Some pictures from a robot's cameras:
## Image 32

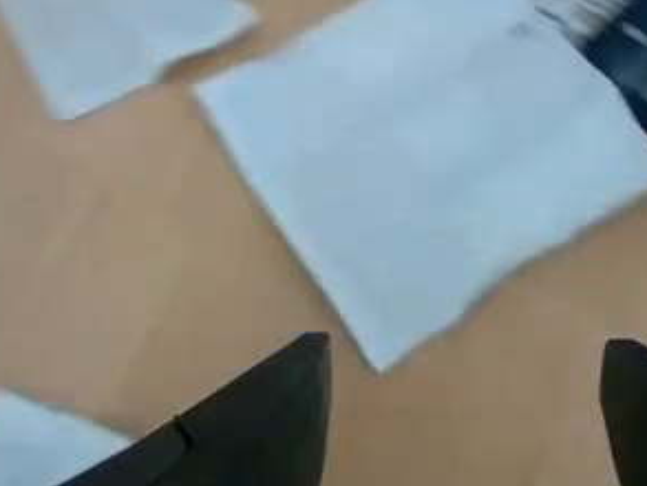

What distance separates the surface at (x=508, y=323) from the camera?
0.168m.
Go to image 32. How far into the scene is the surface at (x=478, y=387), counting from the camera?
0.165m.
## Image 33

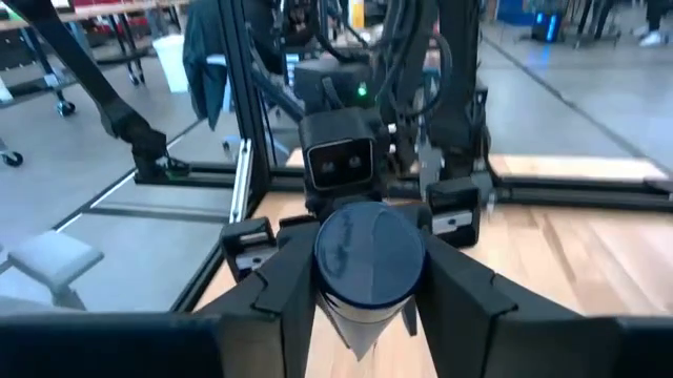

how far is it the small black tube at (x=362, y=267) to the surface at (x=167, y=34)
5.258m.
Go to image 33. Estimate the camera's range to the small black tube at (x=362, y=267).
0.086m.
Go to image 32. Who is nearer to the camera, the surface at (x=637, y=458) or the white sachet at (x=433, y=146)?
The surface at (x=637, y=458).
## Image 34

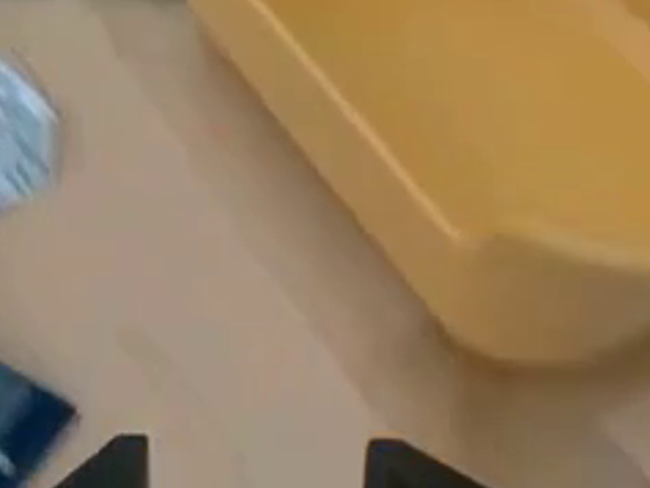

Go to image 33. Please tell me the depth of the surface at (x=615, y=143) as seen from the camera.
2.529m.
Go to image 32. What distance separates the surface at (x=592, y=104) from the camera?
0.177m.
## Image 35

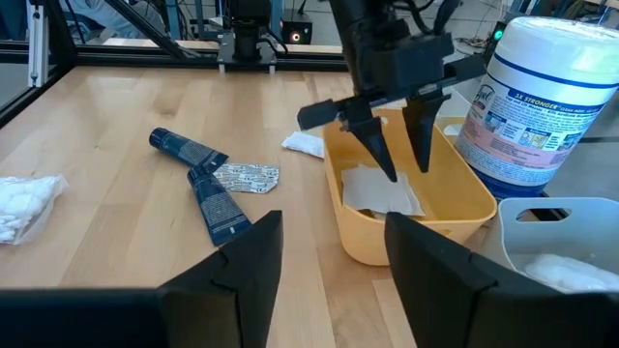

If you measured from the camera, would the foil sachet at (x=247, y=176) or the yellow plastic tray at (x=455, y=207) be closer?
The yellow plastic tray.
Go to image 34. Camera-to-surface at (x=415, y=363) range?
0.243m.
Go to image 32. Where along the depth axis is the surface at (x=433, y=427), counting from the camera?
0.163m.
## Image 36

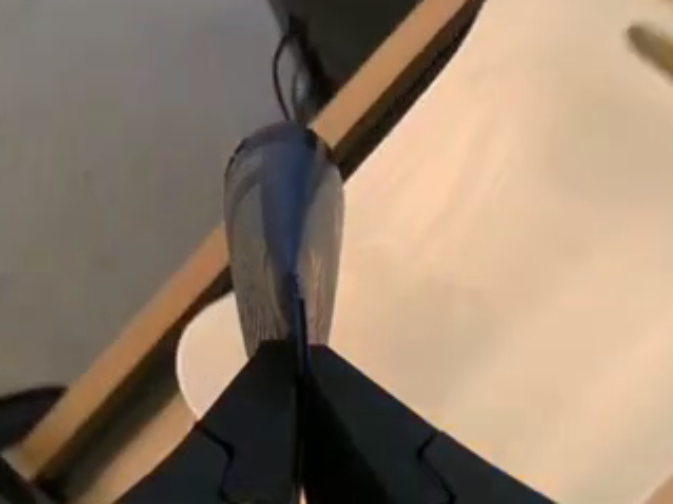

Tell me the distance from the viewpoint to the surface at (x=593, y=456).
0.291m.
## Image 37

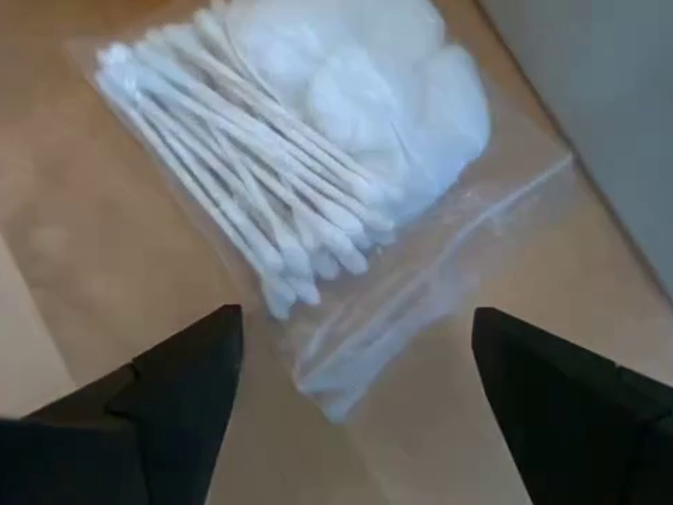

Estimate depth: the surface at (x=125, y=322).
0.104m.
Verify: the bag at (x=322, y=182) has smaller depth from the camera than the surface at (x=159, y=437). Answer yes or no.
No.
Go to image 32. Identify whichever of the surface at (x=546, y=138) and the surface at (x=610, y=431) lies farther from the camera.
The surface at (x=546, y=138).
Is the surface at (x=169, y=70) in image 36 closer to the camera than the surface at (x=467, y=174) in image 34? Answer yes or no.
No.
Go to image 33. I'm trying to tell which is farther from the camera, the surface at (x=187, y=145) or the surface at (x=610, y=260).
The surface at (x=187, y=145).
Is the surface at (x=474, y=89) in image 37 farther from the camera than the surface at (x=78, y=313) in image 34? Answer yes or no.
No.
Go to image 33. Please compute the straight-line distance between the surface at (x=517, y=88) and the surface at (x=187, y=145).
3.465m.
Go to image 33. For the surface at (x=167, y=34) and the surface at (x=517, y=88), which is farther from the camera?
The surface at (x=167, y=34).
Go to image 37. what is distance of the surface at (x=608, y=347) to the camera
0.127m.
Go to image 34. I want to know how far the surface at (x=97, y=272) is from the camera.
0.247m.
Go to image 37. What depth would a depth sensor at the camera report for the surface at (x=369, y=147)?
0.116m.
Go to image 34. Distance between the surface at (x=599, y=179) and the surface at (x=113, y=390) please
0.154m.
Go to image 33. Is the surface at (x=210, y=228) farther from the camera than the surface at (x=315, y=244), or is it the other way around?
The surface at (x=210, y=228).
